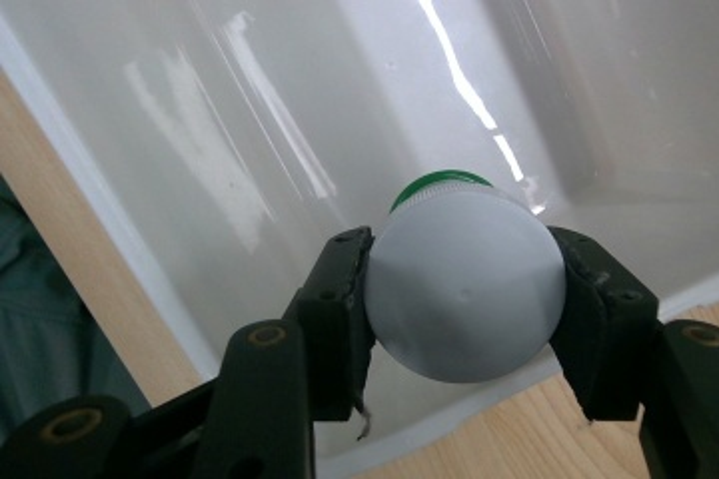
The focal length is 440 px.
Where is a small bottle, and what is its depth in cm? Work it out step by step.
Position in the image: (466, 264)
Edges: (407, 367), (517, 202)
Size in the image = √((517 - 407)² + (367 - 202)²) = 198 px
Actual size ≈ 4.0 cm
Depth = focal length · actual size / size in the image = 440 · 4.0 / 198 = 8.9 cm
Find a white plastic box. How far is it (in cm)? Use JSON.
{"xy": [244, 118], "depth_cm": 22.0}
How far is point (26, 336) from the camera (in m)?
0.33
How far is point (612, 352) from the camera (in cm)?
7.3
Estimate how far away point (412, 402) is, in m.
0.13
